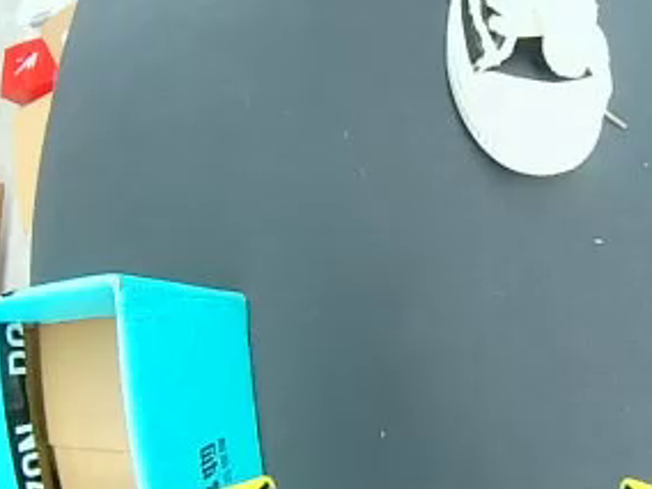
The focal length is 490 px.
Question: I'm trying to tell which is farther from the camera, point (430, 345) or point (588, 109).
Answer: point (430, 345)

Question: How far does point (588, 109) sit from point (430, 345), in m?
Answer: 0.180

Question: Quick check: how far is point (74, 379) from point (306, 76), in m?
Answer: 0.295

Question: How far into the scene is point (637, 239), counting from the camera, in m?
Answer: 0.279

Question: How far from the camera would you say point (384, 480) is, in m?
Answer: 0.296

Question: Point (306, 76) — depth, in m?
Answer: 0.349

